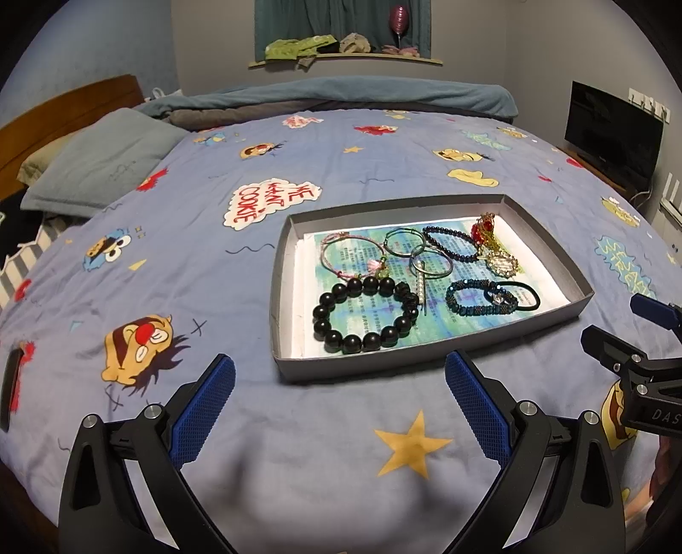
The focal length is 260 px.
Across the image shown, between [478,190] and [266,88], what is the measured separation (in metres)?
1.02

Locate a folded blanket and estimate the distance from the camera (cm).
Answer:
(341, 96), 91.1 cm

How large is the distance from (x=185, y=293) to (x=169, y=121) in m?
1.12

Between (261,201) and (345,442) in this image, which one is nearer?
(345,442)

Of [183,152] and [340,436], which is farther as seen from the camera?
[183,152]

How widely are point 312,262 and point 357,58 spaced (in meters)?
2.21

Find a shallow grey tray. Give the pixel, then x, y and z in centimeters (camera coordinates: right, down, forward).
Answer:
[281,272], at (-5.5, -0.8, 24.2)

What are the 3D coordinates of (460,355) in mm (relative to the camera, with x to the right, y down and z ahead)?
(48, 29, 95)

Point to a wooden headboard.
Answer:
(64, 114)

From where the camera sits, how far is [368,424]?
0.16 m

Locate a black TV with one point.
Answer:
[614, 127]

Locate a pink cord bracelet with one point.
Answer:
[348, 255]

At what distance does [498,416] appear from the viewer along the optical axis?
0.06 m

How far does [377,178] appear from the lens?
1.362 feet

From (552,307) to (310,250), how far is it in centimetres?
27.0

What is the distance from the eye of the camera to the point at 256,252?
0.30m

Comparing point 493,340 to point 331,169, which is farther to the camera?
point 331,169

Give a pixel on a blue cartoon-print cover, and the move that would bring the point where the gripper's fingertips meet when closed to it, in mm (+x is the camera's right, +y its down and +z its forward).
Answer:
(170, 238), offset (-255, -100, 199)

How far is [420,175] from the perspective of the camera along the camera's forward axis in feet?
1.37

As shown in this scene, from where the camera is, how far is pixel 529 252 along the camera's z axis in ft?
0.84

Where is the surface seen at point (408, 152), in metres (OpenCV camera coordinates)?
(0.148, -0.283, 0.513)

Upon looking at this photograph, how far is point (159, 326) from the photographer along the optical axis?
0.719 ft

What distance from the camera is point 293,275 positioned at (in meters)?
0.26
